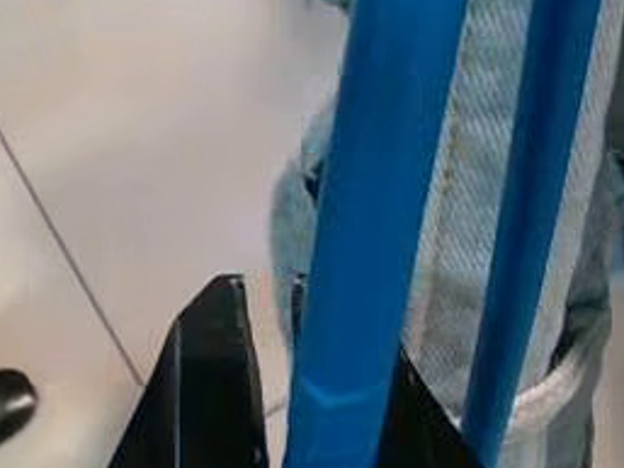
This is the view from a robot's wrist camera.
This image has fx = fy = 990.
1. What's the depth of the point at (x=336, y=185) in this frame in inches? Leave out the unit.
2.5
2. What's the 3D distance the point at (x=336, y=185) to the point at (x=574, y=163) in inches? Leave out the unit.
2.6
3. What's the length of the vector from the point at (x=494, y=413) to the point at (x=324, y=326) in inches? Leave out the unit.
2.7
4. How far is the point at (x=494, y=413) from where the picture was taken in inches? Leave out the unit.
5.0
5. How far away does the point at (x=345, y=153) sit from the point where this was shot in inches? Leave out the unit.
2.5
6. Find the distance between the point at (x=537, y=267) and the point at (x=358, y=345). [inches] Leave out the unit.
2.6
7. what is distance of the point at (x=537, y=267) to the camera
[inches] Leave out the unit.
4.9
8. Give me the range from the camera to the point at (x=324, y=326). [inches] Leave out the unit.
2.6
